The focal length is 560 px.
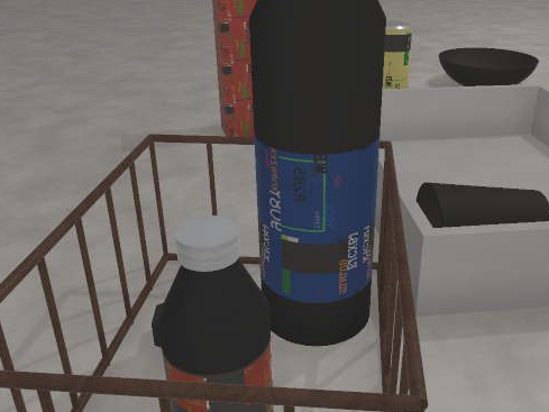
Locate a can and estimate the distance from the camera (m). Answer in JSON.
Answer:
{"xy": [396, 55], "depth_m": 0.971}

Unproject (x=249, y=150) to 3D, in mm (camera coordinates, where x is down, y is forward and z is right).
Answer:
(-76, 776, -34)

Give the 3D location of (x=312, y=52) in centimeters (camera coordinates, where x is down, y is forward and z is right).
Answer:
(-9.0, 32.1, 2.2)

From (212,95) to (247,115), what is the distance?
24.1cm

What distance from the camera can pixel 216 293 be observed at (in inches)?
10.38

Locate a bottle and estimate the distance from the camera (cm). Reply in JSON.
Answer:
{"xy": [219, 349], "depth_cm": 26.5}

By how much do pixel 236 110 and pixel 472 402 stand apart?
53.6 cm

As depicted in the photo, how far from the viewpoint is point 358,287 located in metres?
0.411

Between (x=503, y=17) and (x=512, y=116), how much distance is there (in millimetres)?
1182

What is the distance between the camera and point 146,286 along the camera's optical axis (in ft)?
1.591

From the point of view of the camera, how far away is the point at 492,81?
3.184 ft

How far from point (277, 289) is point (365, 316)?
7.6 cm

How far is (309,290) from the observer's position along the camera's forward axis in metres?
0.399

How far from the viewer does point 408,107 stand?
773 millimetres

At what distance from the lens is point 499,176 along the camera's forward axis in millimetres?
671

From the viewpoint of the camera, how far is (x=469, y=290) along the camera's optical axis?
0.439 meters
